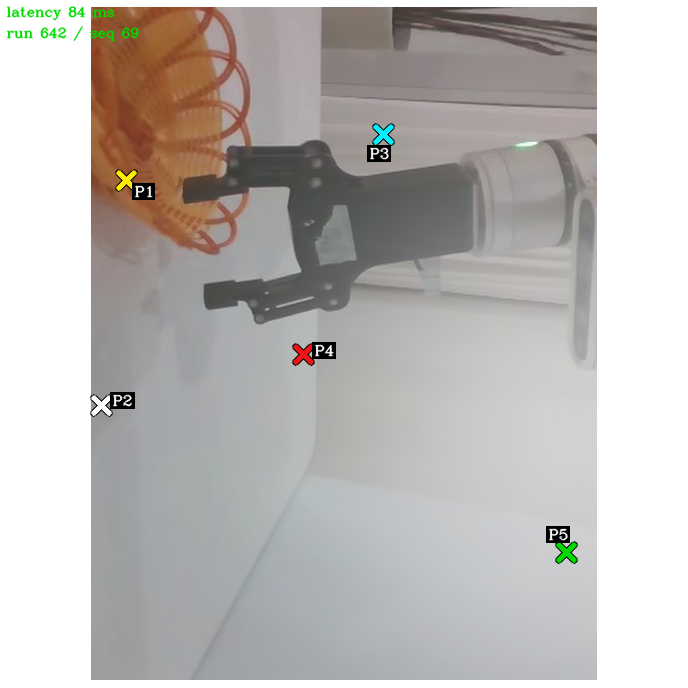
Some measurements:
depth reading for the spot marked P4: 827 millimetres.
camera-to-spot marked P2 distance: 424 millimetres.
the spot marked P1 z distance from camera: 356 millimetres.
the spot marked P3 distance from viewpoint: 1856 millimetres.
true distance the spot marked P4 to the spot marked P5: 317 millimetres.
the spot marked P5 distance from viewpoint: 785 millimetres.
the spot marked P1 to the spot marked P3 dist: 1564 millimetres.
